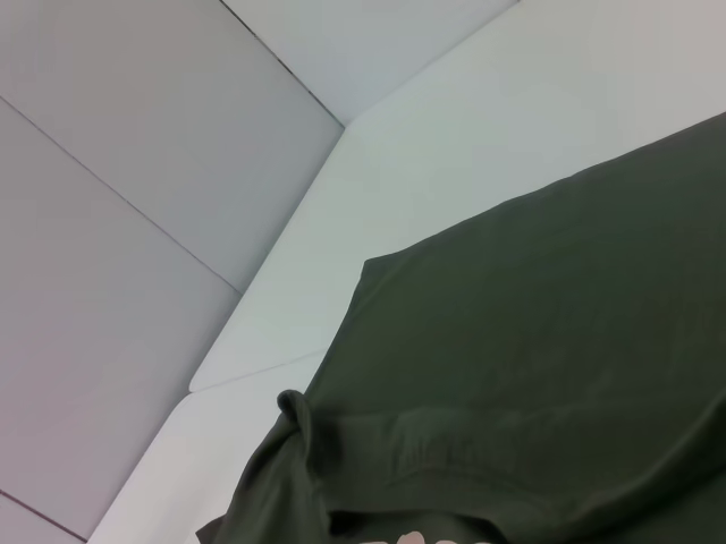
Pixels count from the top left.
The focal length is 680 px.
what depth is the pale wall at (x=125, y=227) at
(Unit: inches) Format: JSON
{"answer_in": 37.8}

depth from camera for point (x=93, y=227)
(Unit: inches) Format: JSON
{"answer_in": 36.6}

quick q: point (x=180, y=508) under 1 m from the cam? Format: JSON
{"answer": true}

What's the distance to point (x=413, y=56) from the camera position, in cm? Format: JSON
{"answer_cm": 109.9}

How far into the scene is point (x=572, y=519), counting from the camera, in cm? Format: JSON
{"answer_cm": 32.7}

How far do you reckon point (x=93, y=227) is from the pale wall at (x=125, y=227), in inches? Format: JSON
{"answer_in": 1.7}

